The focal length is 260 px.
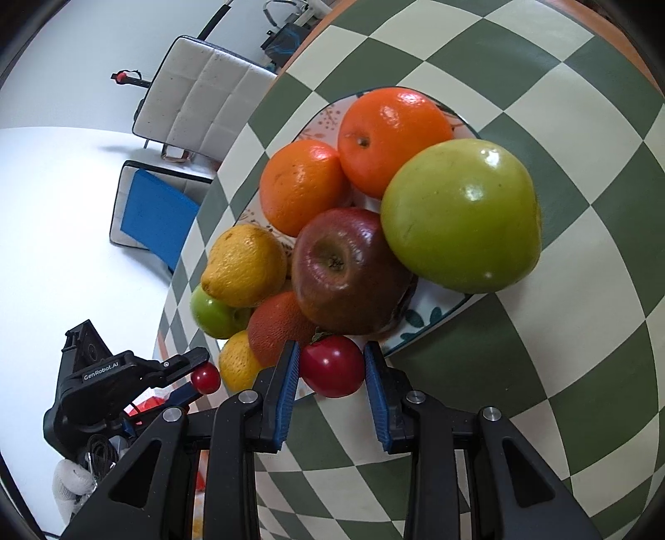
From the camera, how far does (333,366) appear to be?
11.5 cm

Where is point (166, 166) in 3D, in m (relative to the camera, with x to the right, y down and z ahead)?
(-1.092, -0.773, 1.326)

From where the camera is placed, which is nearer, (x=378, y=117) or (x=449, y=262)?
(x=449, y=262)

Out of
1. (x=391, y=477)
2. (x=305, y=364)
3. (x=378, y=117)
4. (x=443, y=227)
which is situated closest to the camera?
(x=443, y=227)

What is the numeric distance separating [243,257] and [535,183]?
186 mm

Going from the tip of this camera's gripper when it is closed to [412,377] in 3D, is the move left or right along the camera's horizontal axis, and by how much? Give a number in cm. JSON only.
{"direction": "right", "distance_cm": 5.2}

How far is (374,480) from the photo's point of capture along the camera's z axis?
6.55 inches

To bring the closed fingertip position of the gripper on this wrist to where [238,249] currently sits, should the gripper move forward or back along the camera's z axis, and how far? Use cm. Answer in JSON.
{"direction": "forward", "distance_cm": 3.4}

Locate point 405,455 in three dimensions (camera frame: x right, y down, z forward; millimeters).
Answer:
(55, 127, 151)

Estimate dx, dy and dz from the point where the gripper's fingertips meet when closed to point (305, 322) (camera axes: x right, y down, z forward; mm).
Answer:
(-15, -13, 14)

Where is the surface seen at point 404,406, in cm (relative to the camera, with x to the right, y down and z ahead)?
(2.3, 3.9, 7.2)

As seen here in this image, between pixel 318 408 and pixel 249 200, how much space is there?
215 mm

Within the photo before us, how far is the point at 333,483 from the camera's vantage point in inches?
7.61

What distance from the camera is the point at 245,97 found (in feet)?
2.244

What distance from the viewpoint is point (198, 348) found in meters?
0.203

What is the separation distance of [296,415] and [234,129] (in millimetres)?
939

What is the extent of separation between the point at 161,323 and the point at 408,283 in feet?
1.865

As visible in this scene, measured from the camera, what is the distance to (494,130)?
0.110 meters

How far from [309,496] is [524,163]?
14.07 inches

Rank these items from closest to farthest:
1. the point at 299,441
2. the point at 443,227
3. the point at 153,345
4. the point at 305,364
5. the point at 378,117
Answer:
the point at 443,227 → the point at 378,117 → the point at 305,364 → the point at 299,441 → the point at 153,345

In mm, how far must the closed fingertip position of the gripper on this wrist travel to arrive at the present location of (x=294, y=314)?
32

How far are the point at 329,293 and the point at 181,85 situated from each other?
0.918 m

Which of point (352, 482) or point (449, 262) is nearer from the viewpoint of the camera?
point (449, 262)

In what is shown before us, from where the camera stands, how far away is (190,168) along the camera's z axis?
1.522 meters

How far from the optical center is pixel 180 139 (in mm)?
703

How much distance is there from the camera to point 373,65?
15.5 cm

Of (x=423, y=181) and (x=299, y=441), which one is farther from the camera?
(x=299, y=441)
